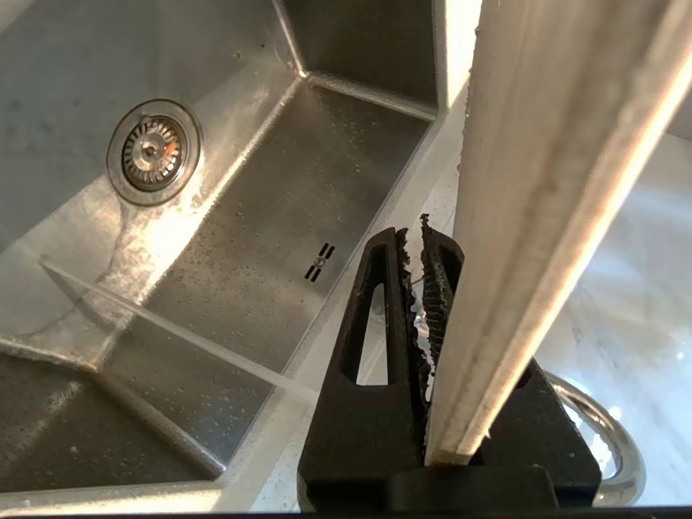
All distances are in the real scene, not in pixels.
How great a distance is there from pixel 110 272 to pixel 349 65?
38.0cm

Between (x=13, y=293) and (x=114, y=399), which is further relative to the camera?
(x=114, y=399)

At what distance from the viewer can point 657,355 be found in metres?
0.527

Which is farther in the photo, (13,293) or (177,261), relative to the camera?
(177,261)

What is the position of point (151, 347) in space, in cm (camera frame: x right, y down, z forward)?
(-22.3, 10.1, 54.0)

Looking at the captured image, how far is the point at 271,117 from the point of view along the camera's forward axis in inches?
24.56

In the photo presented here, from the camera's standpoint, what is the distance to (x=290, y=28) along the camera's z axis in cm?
57.6

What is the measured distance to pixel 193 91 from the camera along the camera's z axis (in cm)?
51.1

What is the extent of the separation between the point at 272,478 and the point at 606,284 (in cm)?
46.7

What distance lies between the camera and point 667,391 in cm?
51.0

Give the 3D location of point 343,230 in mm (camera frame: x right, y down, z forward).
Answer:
(-3, -35, 561)

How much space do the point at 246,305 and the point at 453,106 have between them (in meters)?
0.364

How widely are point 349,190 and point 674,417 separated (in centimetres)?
46.0

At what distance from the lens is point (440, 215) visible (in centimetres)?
63.0

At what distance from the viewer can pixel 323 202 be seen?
0.578 metres

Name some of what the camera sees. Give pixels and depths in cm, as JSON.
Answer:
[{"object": "steel sink", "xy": [232, 180], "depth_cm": 60.1}]

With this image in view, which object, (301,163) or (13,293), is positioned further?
(301,163)

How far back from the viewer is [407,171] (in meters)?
0.578
